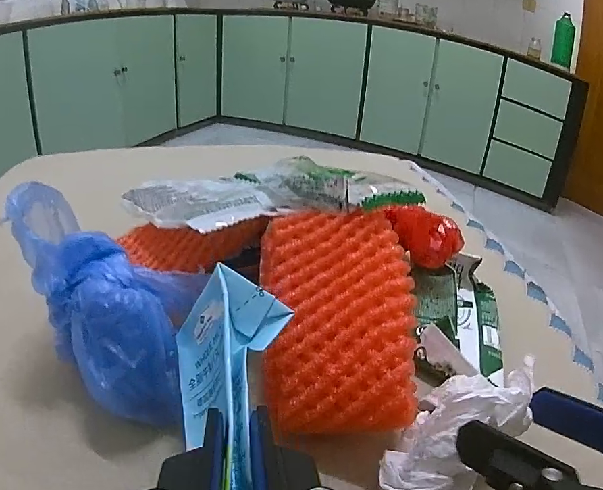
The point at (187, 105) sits 2.19 m from the camera.
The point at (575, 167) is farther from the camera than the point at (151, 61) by 0.31 m.
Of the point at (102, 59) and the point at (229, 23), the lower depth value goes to the point at (102, 59).
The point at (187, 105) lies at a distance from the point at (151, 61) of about 0.40 m.
